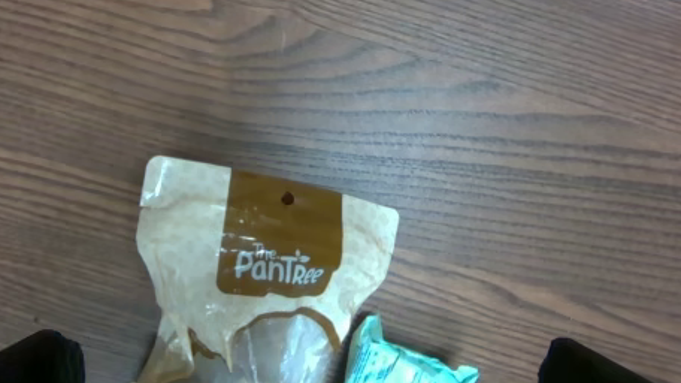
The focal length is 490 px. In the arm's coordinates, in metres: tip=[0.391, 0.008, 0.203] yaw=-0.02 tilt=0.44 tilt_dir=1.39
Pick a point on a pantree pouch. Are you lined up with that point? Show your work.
Pantree pouch: at (266, 249)
Where the gripper would land: (281, 247)
Error right in the image ≈ -0.008 m
Error up in the image ≈ 0.000 m
Image right, in the arm's axes = (cos(yaw), sin(yaw)) = (cos(-0.02), sin(-0.02)) = (1.000, -0.020)
Image up, in the arm's axes = (-sin(yaw), cos(yaw)) = (0.020, 1.000)
Move = error right * image right + error up * image up = -0.008 * (1.000, -0.020) + 0.000 * (0.020, 1.000) = (-0.008, 0.000) m
Goal = tip + move = (0.391, 0.008) + (-0.008, 0.000) = (0.383, 0.008) m
Length of the move = sqrt((-0.008)^2 + 0.000^2) = 0.008 m
Lined up (within 0.02 m)? 0.008 < 0.02, so yes
